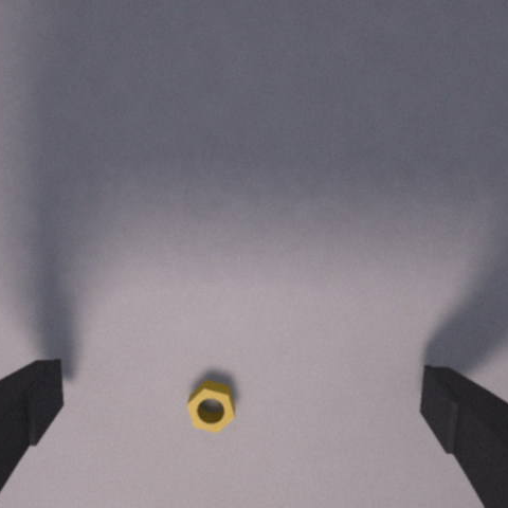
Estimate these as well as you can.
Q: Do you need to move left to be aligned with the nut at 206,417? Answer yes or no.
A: Yes
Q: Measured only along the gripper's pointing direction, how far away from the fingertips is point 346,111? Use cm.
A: 0.9 cm
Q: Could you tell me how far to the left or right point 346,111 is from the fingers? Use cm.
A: Right 2.9 cm
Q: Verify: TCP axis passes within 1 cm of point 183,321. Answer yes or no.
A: No
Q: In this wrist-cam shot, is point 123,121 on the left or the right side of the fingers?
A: Left
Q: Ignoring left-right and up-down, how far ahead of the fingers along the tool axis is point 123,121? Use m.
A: 0.010 m
